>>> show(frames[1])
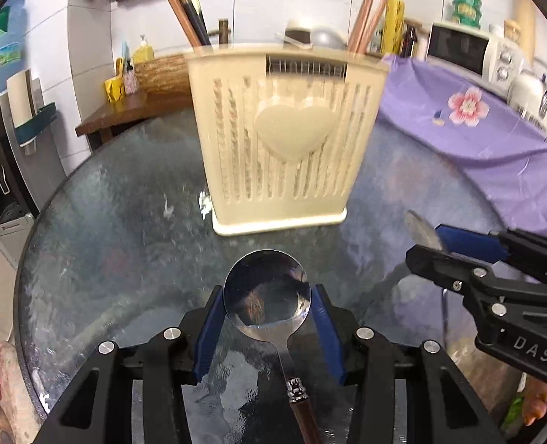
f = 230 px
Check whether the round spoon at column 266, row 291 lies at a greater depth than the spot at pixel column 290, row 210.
no
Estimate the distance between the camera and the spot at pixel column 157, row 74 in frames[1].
Roughly 551 millimetres.
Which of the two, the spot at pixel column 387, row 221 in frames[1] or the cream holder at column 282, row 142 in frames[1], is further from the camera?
It's the spot at pixel column 387, row 221 in frames[1].
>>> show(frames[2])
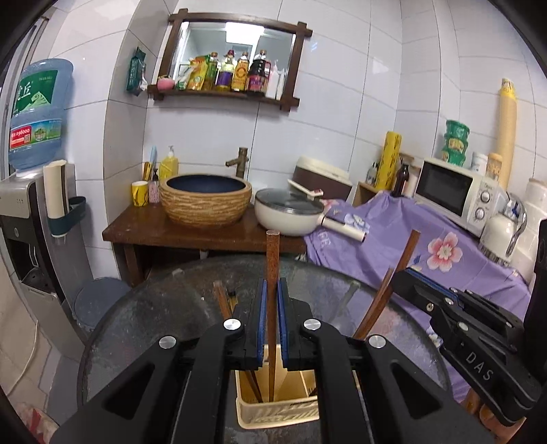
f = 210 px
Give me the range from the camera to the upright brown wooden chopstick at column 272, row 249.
Roughly 118 millimetres.
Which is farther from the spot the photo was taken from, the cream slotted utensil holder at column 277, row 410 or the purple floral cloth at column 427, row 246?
That's the purple floral cloth.
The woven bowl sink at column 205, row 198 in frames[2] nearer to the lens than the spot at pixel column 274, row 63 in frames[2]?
yes
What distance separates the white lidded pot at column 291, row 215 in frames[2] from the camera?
The depth is 738 millimetres.
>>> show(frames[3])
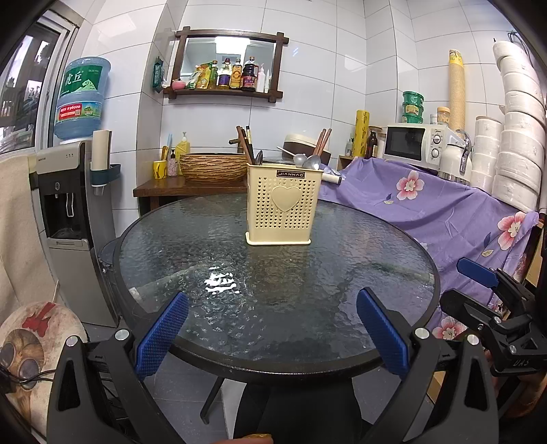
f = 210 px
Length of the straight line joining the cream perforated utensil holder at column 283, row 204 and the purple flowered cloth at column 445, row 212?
Best guess: 698 millimetres.
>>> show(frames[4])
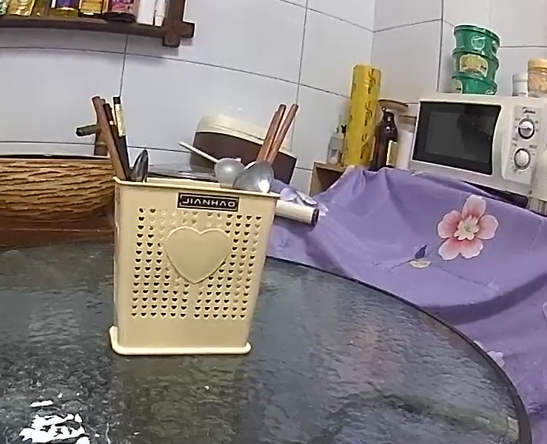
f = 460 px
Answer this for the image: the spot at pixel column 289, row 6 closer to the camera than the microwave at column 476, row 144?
no
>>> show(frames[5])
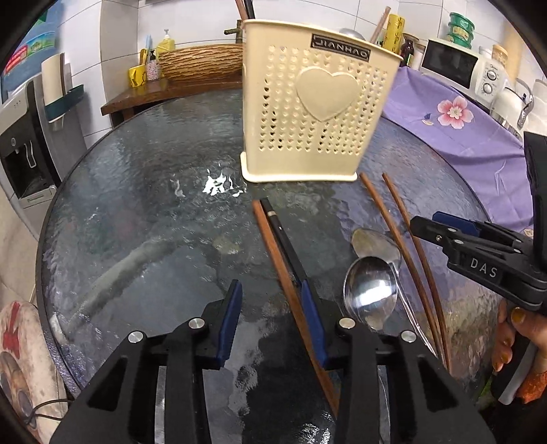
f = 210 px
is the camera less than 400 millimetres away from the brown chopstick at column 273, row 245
yes
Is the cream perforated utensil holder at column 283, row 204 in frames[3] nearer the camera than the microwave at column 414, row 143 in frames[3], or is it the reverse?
The nearer one is the cream perforated utensil holder.
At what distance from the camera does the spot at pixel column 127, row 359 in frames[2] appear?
About 252 millimetres.
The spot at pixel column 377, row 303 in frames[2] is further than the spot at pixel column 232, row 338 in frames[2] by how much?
by 120 millimetres
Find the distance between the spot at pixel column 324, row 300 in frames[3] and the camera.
It's roughly 275 millimetres from the lens.
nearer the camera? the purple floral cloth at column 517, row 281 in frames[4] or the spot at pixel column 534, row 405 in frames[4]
The spot at pixel column 534, row 405 in frames[4] is closest.
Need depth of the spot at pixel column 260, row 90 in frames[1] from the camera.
Estimated at 127 millimetres.
